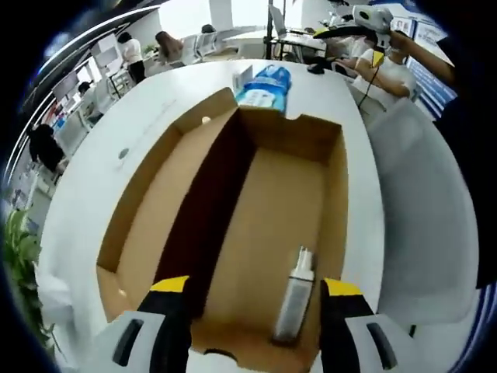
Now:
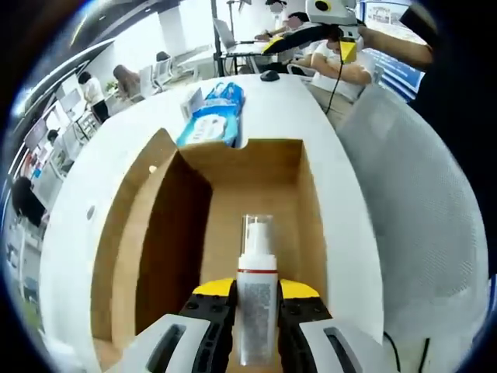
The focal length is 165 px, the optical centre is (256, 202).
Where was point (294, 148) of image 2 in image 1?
[333, 130]
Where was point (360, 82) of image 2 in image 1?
[398, 94]
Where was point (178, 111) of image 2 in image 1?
[230, 80]
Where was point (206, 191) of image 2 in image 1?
[250, 150]
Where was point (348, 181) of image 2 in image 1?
[370, 173]
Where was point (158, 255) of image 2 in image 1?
[205, 186]
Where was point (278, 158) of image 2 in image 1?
[318, 136]
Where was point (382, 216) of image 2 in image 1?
[393, 213]
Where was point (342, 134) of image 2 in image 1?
[371, 134]
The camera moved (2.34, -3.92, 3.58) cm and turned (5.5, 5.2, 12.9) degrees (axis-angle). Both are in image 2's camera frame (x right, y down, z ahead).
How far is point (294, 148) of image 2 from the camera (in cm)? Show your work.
Match in image 1: (333, 130)
Lens distortion: too large to triangulate
Depth ≈ 18.3 cm
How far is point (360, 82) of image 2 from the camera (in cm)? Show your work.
Match in image 1: (398, 94)
Lens distortion: too large to triangulate
Depth ≈ 61.5 cm
